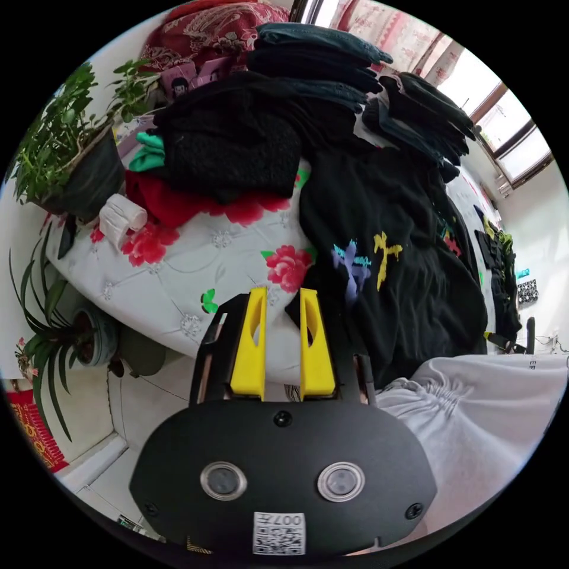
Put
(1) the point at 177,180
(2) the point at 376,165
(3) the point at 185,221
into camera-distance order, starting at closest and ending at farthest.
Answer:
(1) the point at 177,180
(3) the point at 185,221
(2) the point at 376,165

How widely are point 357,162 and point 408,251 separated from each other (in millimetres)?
291

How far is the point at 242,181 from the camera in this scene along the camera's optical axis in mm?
249

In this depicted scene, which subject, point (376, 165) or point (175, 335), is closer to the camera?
point (175, 335)

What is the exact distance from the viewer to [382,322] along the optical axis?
284 mm

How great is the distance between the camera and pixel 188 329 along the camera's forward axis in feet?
0.829

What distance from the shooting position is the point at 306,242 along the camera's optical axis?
323 millimetres

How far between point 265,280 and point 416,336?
34.6 centimetres

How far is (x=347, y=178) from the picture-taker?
1.121ft

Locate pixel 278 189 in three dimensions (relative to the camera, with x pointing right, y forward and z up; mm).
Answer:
(-14, 301, 200)

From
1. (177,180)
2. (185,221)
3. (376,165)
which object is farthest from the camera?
(376,165)

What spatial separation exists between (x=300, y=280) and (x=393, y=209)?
0.321 metres

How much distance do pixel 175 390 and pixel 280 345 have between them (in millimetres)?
1190

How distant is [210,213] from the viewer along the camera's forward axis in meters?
0.305

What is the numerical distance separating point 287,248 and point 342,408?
0.957 feet

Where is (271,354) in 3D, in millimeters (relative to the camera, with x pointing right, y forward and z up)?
(-24, 268, -111)

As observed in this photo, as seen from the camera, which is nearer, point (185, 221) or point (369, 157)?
point (185, 221)

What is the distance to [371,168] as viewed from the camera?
0.374m

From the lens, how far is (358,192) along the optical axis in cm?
33.2

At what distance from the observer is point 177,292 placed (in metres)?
0.261

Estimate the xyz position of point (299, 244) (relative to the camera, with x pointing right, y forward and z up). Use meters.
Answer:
(0.026, 0.319, 0.087)

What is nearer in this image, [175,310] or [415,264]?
[175,310]

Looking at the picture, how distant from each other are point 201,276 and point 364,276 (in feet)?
0.992
